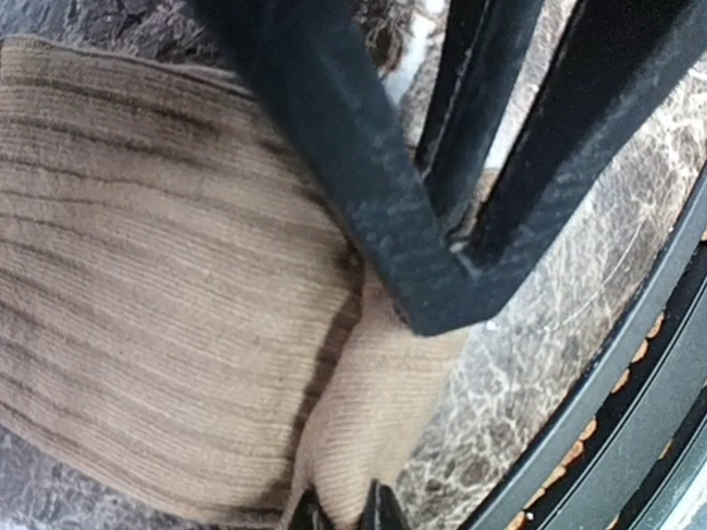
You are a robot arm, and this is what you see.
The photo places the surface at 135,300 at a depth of 88 mm.
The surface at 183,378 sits 89 mm from the camera.
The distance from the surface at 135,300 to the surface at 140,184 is 21 mm.
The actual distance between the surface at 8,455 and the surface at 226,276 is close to 68 mm.
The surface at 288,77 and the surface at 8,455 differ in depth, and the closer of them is the surface at 288,77.
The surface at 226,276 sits 89 mm from the camera.
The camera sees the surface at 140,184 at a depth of 88 mm.
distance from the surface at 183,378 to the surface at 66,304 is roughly 27 mm
